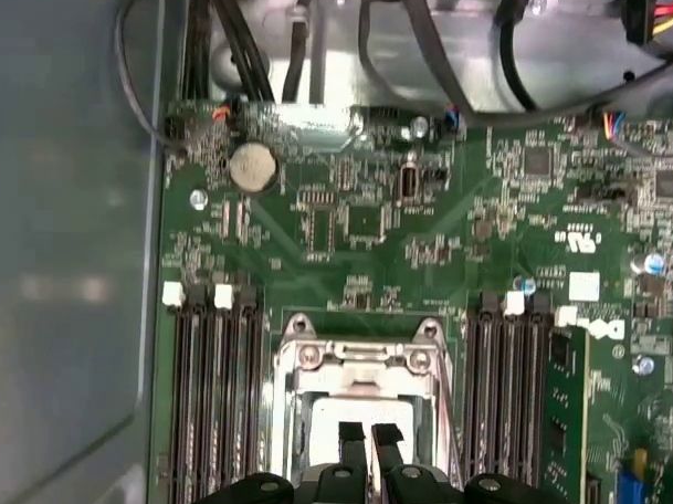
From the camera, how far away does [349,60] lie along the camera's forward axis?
0.675 feet

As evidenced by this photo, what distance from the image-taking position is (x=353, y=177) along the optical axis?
19.0 centimetres

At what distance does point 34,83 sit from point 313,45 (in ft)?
0.417

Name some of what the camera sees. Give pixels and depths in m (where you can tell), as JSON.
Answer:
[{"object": "thin silvery windowed cpu cover", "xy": [358, 354], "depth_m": 0.181}, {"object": "small square silvery-grey cpu", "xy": [334, 413]}]

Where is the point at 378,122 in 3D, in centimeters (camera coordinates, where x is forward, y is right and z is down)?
(19.1, 1.8, -5.6)

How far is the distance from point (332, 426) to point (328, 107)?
0.134m

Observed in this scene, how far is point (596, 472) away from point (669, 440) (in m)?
0.034

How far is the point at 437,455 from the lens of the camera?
0.604 feet

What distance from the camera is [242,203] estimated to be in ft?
0.621

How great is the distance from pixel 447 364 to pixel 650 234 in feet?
0.345

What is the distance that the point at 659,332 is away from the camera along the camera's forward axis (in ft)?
0.616

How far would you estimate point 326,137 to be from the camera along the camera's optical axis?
190mm

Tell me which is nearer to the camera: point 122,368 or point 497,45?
point 122,368

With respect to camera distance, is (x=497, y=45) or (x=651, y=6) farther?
(x=497, y=45)

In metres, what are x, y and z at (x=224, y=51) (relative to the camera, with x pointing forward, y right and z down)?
(0.207, -0.053, -0.095)

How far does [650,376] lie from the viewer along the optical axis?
18.7cm

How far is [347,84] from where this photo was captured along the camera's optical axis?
20.5 centimetres
